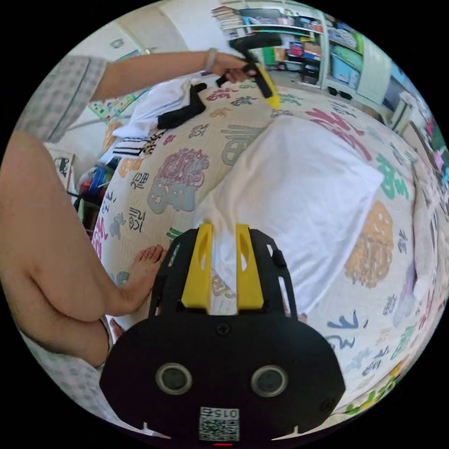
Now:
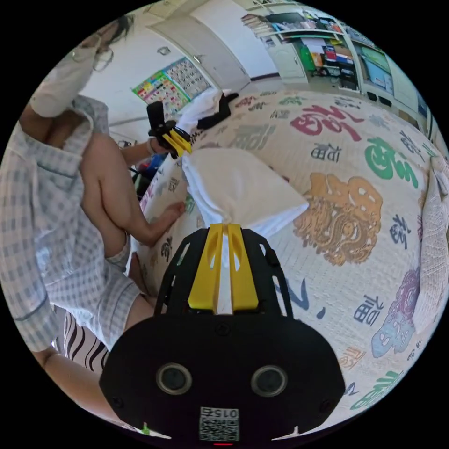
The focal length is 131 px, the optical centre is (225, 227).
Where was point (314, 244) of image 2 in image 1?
[360, 279]
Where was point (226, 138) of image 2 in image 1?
[212, 143]
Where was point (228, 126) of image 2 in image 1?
[209, 125]
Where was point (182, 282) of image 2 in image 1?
on the gripper
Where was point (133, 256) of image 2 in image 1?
[112, 322]
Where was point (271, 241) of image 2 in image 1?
[329, 291]
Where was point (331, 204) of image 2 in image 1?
[366, 236]
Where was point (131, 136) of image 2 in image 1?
[69, 149]
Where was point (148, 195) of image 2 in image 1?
[100, 232]
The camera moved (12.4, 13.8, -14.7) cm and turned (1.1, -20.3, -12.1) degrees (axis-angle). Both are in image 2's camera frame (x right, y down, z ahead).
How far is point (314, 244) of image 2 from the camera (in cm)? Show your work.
In image 1: (360, 279)
Lens distortion: too large to triangulate
Depth by eye ~ 21.1 cm
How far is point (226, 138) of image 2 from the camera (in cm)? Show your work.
In image 1: (212, 143)
Lens distortion: too large to triangulate
Depth by eye ~ 46.0 cm
